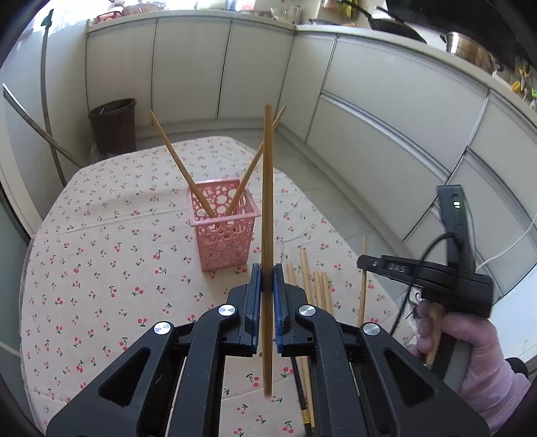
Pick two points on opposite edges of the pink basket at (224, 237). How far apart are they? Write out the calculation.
Physical size ≈ 12.0 cm
Opposite edges: (218, 180), (234, 265)
Apparent size = √((234 - 218)² + (265 - 180)²) = 86 px
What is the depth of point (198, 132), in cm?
115.5
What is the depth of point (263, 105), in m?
1.211
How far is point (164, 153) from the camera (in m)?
0.458
